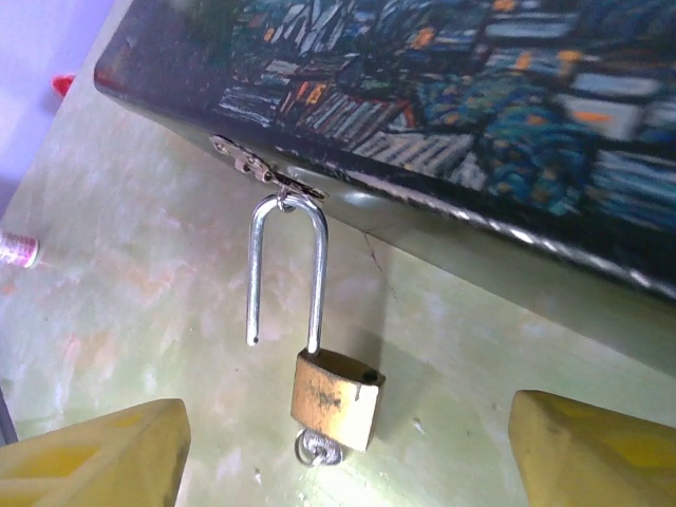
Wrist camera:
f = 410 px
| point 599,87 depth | 49 mm |
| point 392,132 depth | 66 mm |
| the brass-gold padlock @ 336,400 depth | 131 mm |
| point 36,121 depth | 571 mm |
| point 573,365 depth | 115 mm |
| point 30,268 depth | 394 mm |
